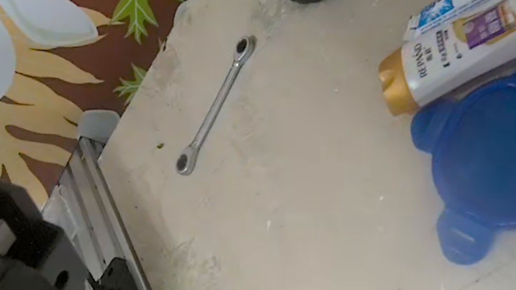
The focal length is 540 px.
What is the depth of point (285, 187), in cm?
43.6
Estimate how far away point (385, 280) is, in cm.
35.4
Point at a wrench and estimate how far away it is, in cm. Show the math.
Position in the image: (248, 41)
Edge pixels: (180, 173), (251, 36)
Size in pixels = √((251 − 180)² + (173 − 36)²) = 154 px
Physical size ≈ 14.2 cm
Distance = focal length × physical size / size in pixels = 540 × 14.2 / 154 = 49.8 cm
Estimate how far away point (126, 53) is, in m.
0.68
